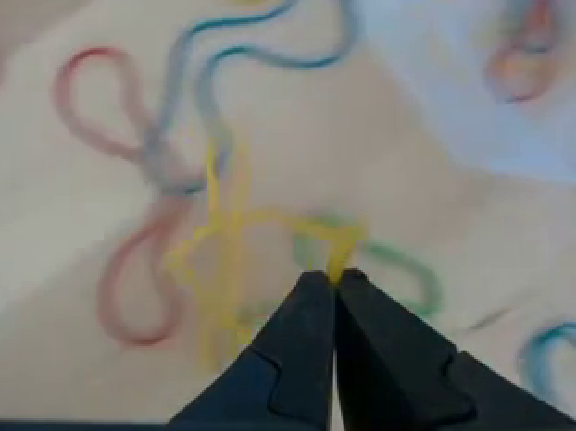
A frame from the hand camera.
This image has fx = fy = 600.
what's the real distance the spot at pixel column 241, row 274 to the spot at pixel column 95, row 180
Approximately 8.1 centimeters.

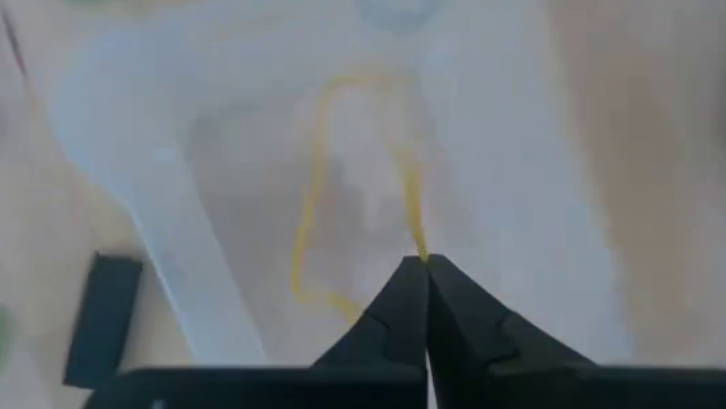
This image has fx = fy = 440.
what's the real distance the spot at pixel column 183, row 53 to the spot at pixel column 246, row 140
Approximately 4.5 centimeters.

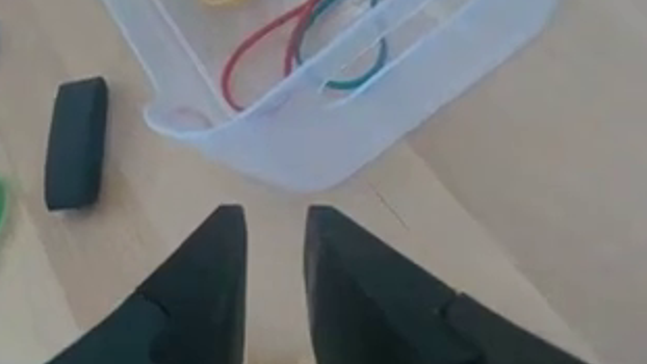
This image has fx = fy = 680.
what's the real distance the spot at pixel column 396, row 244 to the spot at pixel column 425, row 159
Approximately 3.1 centimeters.

